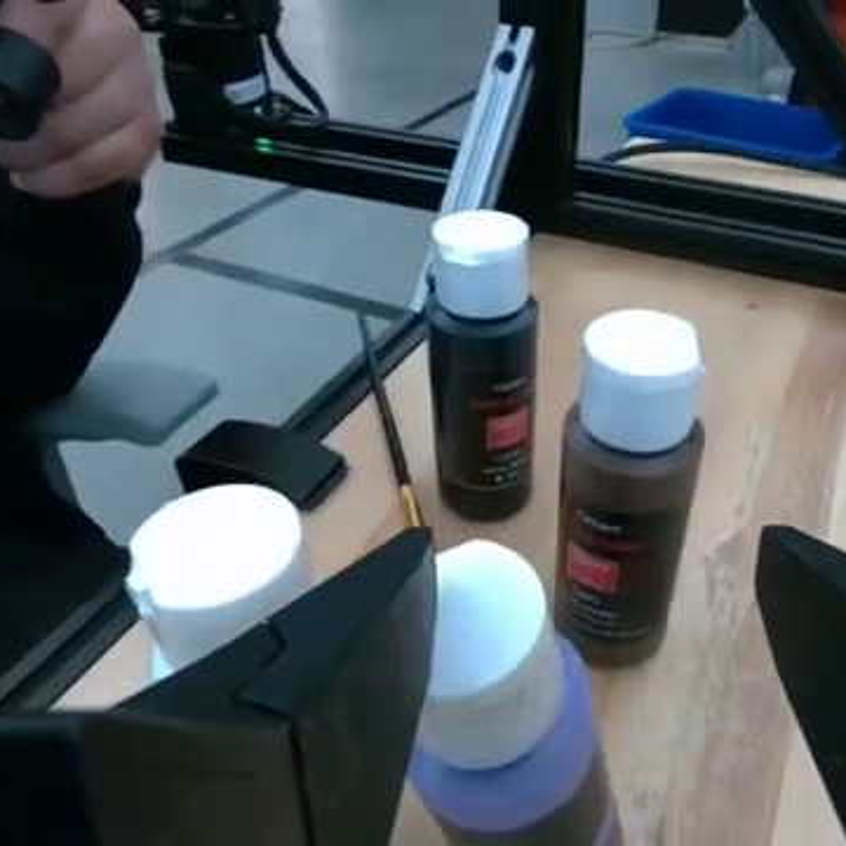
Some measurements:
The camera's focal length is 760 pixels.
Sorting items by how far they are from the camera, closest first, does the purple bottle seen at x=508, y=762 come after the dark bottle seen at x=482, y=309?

no

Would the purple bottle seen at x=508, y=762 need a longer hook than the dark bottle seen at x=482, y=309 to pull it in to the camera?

no

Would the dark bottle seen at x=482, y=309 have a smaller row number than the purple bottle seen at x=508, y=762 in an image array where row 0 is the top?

yes

